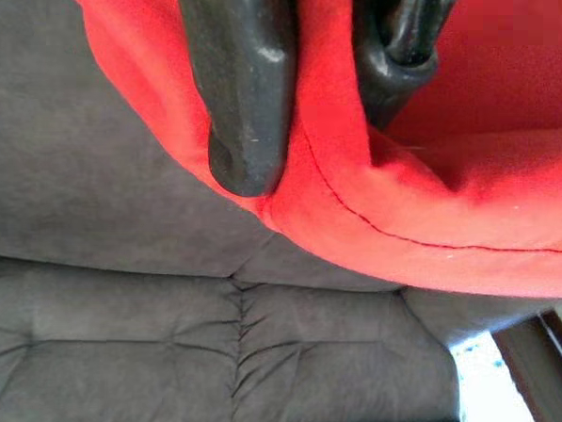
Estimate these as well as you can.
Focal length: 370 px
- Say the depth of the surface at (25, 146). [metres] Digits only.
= 0.432
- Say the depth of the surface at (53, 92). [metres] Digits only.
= 0.388
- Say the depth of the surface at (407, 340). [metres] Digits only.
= 0.964
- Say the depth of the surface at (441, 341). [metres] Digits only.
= 1.031
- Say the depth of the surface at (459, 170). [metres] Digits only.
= 0.063
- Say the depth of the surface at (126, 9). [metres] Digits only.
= 0.088
